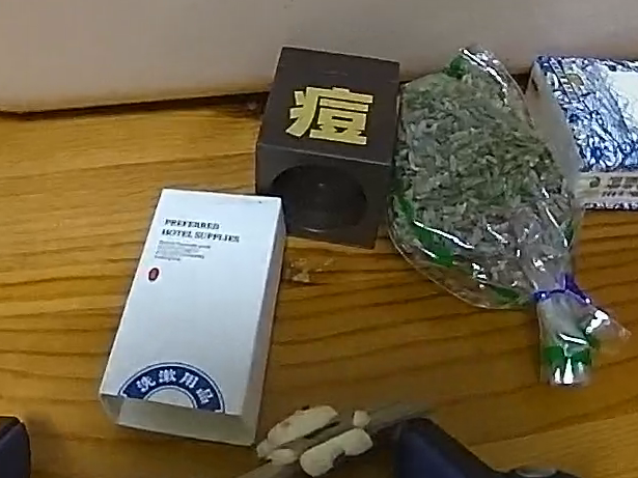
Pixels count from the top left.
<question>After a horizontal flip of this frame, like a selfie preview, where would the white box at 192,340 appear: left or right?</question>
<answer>Right</answer>
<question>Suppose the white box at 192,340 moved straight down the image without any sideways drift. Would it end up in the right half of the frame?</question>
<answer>No</answer>
